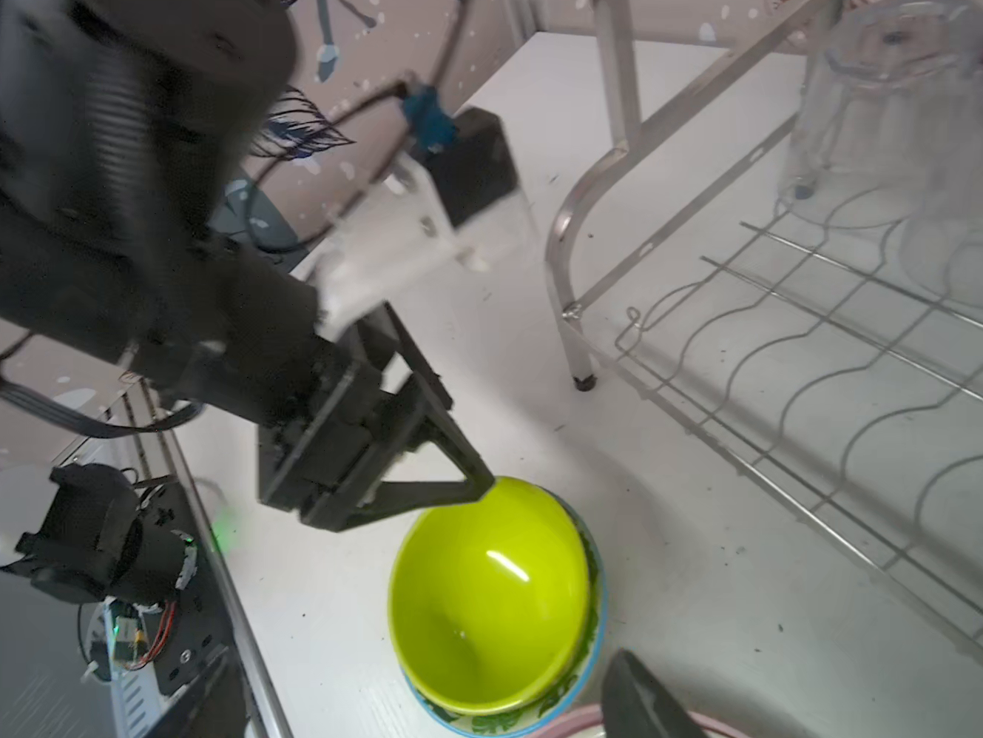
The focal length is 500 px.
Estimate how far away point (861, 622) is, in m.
0.259
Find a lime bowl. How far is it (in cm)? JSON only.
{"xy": [490, 584], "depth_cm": 29.5}
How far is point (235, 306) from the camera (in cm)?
17.1
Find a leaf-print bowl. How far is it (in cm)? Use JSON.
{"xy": [514, 722], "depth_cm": 22.2}
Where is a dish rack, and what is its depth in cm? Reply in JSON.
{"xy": [933, 426], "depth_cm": 28.8}
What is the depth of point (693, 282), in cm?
40.1
